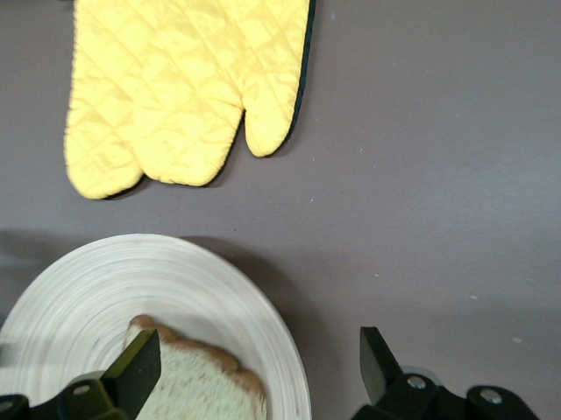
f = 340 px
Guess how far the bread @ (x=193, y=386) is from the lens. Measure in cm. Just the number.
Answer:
28.3
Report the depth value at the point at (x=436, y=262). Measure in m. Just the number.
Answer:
0.278
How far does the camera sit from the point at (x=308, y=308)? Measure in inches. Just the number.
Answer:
11.8
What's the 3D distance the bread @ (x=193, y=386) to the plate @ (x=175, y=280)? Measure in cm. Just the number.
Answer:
9.0
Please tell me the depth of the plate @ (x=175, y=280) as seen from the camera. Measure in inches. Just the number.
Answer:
11.9
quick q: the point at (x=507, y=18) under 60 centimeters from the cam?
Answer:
Yes.
